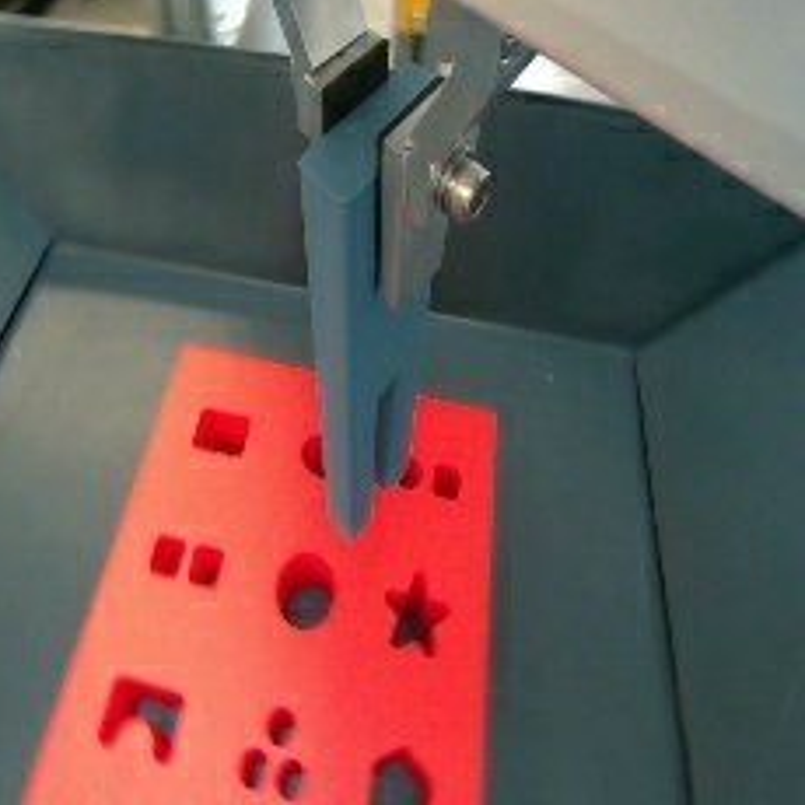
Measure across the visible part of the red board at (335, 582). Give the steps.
True size ≈ 23.1 cm
Opposite edges: (103, 575), (488, 587)
Size in pixels = √((488 - 103)² + (587 - 575)²) = 385 px
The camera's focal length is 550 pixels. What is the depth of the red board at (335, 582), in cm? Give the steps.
Distance from the camera = focal length · true size / size in pixels = 550 · 23.1 / 385 = 33.0 cm
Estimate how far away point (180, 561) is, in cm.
35.3
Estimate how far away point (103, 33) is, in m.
0.394
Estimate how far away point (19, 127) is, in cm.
44.8
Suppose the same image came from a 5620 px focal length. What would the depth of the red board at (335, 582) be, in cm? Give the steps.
Distance from the camera = focal length · true size / size in pixels = 5620 · 23.1 / 385 = 337.2 cm
